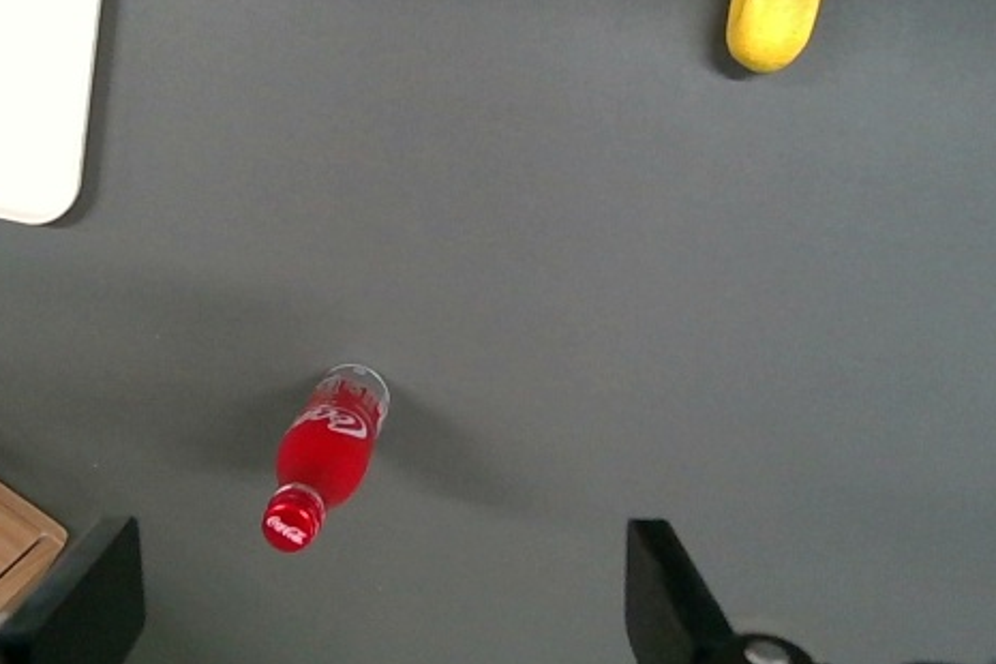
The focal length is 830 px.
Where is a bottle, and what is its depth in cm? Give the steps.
Location: (326, 444)
Opposite edges: (282, 441), (362, 475)
Apparent size = sqrt((362 - 282)^2 + (475 - 441)^2) = 87 px
Real size ≈ 5.1 cm
Distance from the camera = focal length * real size / apparent size = 830 * 5.1 / 87 = 48.7 cm
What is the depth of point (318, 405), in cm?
51.0
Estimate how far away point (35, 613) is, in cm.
11.0
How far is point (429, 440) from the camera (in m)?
0.597
